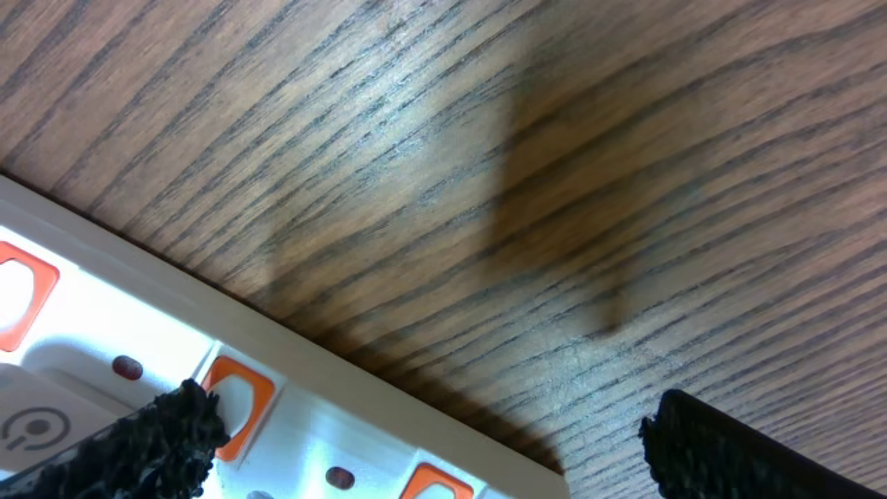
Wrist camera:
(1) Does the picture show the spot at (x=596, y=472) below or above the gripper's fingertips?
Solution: In the picture, the spot at (x=596, y=472) is below the gripper's fingertips.
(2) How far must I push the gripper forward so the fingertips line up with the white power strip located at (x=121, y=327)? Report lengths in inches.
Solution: Roughly 0.5 in ahead of the tips.
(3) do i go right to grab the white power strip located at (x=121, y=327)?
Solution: No
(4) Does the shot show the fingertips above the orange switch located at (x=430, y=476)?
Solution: Yes.
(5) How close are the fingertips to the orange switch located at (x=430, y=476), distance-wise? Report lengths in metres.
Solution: 0.023 m in a straight line.
